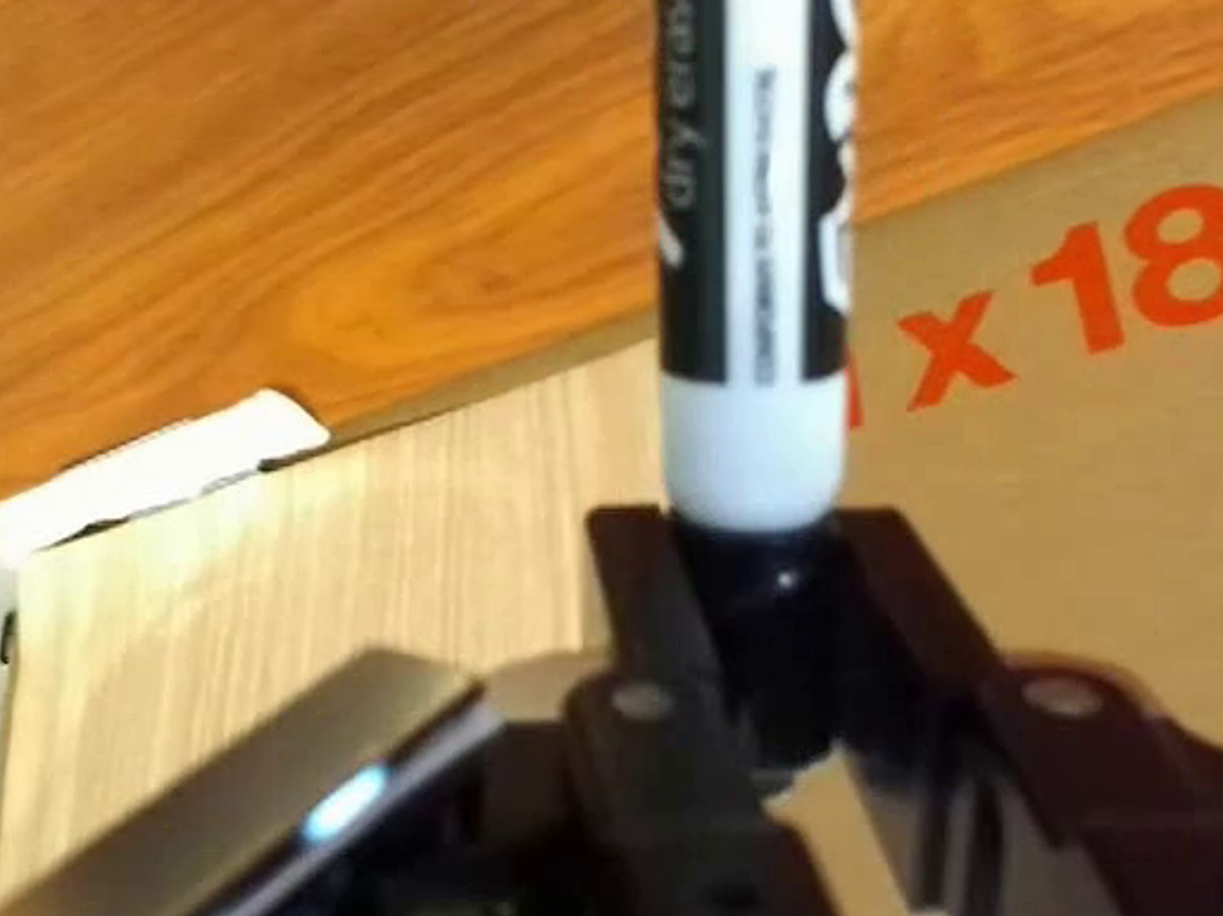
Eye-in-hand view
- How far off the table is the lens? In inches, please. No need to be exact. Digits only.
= 10
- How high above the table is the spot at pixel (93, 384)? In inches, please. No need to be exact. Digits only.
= 0
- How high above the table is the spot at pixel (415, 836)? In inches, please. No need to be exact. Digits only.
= 8
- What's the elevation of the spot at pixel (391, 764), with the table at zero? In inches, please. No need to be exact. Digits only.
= 8
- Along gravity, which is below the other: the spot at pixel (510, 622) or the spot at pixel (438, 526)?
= spot at pixel (438, 526)
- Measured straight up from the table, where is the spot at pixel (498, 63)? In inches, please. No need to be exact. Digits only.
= 0
